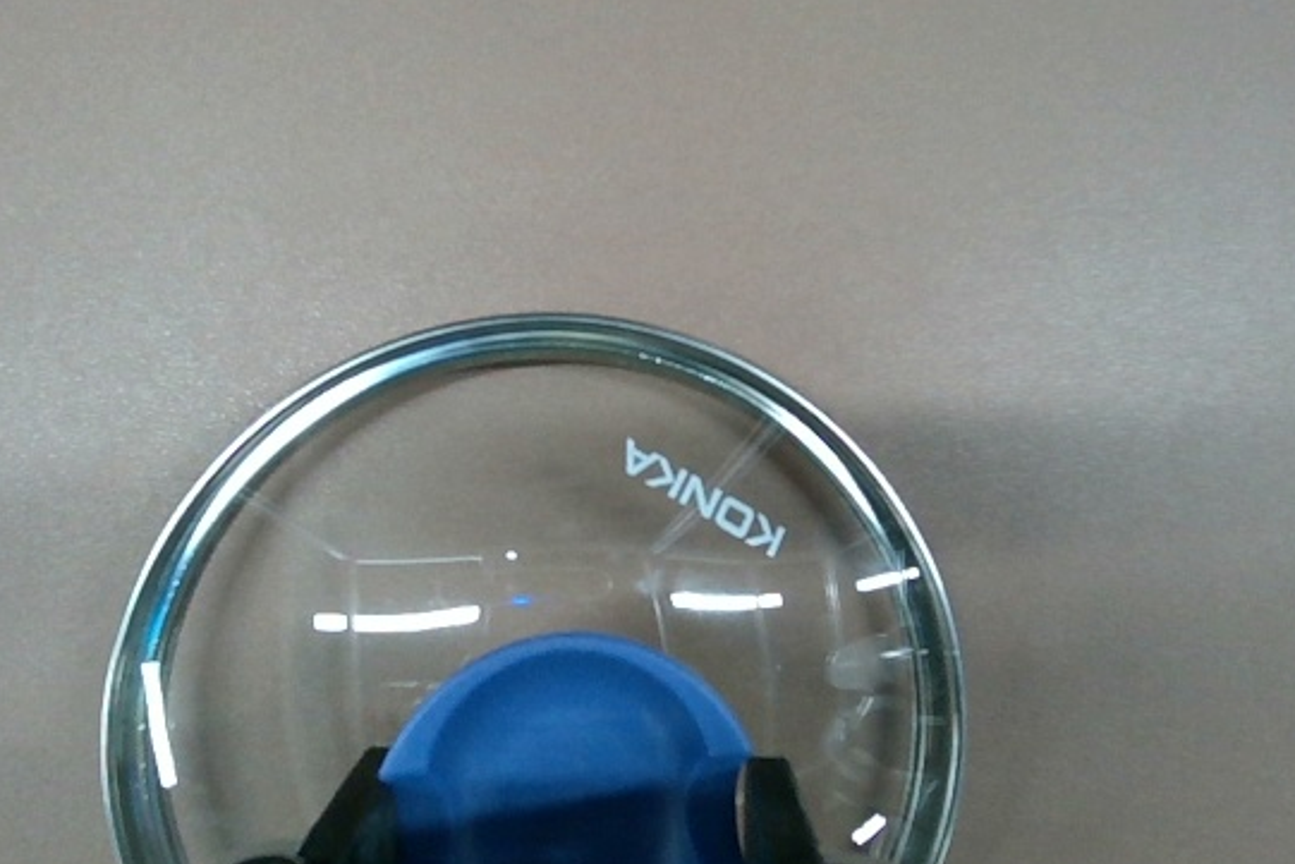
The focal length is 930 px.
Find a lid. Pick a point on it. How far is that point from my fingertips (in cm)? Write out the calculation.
Where the fingertips would meet: pixel (576, 835), depth ≈ 16.4 cm
Lid: pixel (496, 484), depth ≈ 19.3 cm
Ahead = object depth − fingertip depth = 19.3 − 16.4 = 2.9 cm
Right of the fingertips ≈ -1.8 cm
Down from the fingertips ≈ -6.2 cm
Total distance = √(ahead² + right² + down²) = √(2.9² + (-1.8)² + (-6.2)²) = 7.1 cm
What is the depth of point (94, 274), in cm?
19.3
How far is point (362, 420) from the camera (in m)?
0.190
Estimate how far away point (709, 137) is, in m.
0.202
